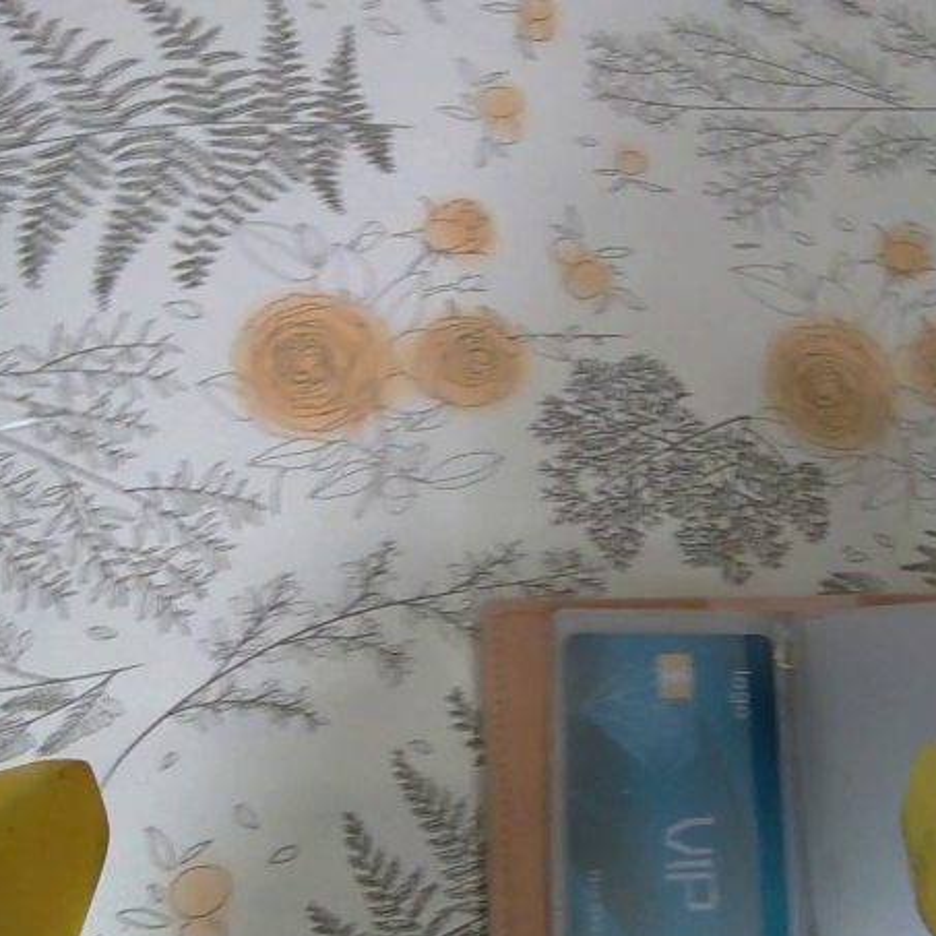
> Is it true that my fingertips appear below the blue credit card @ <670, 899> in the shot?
No.
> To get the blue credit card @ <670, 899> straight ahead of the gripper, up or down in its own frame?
In the gripper's own frame, the vertical direction toward the blue credit card @ <670, 899> is down.
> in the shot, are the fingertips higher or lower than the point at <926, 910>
In the shot, the fingertips appear higher than the point at <926, 910>.
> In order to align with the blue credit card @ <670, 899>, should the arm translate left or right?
The answer is right.
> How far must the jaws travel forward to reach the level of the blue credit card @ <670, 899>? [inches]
The blue credit card @ <670, 899> is 2.4 in ahead.
